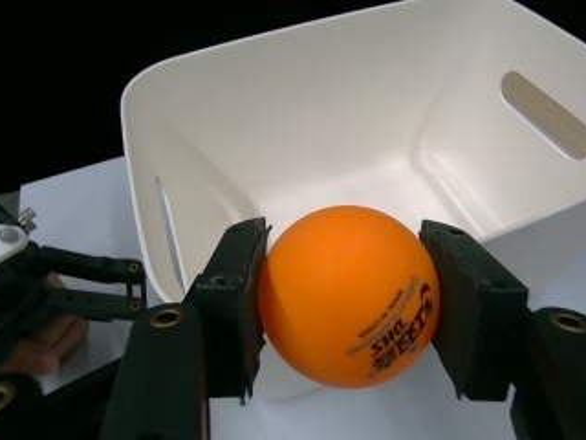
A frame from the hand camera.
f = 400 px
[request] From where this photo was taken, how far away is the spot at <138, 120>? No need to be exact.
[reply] ~9 inches
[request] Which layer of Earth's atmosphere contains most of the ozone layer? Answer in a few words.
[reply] The stratosphere
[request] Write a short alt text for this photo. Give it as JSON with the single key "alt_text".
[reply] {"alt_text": "A black gripper holds an orange ball in front of a white bin with cut-out handles."}
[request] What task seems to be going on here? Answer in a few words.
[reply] Putting a ball into a bin
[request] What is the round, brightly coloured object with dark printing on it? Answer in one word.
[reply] Ball
